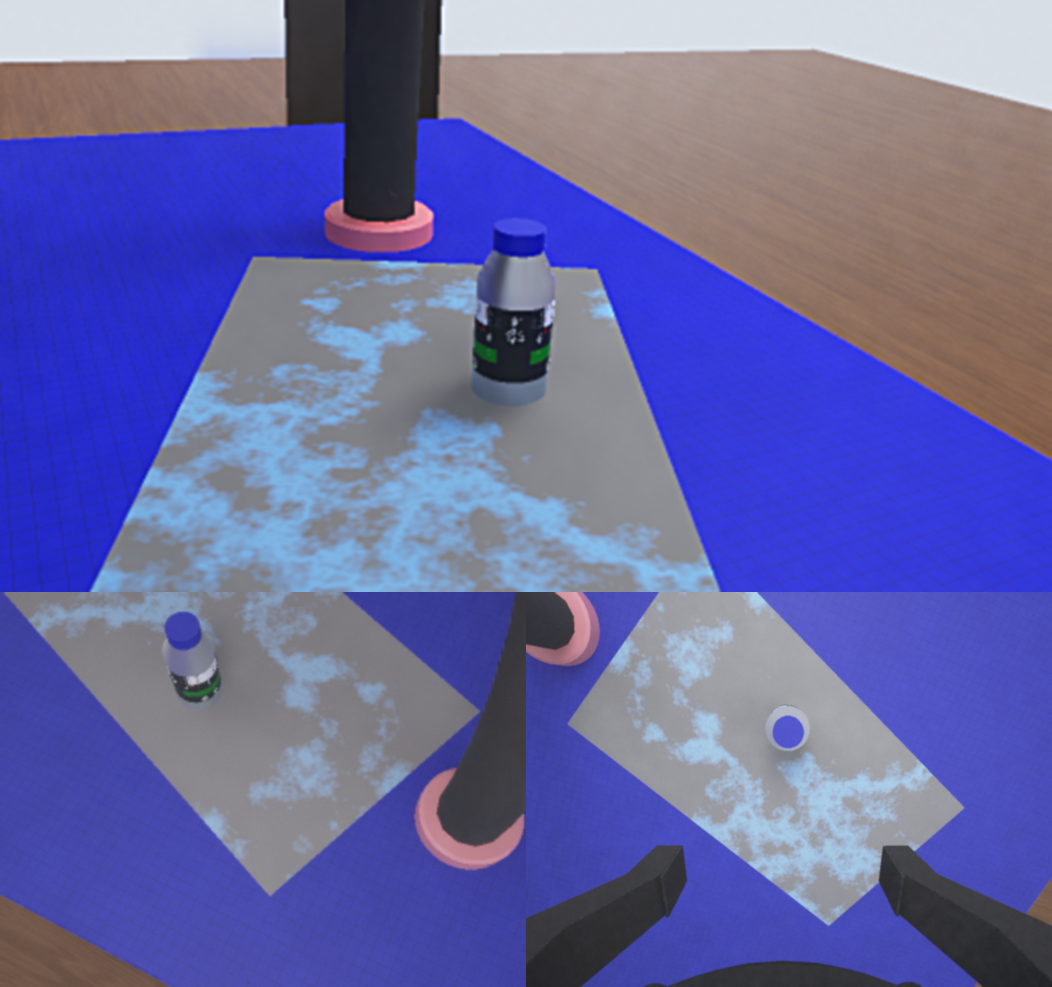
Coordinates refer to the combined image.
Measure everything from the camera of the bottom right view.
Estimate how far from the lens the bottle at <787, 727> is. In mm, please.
Around 280 millimetres.
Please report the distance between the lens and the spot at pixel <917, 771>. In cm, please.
40.3 centimetres from the camera.
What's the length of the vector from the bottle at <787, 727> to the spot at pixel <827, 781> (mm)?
Just about 143 millimetres.
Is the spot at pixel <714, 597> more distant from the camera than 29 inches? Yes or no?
no
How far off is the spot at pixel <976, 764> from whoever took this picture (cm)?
Approximately 40.1 centimetres.
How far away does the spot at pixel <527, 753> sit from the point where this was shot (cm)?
Looks like 38.5 centimetres.
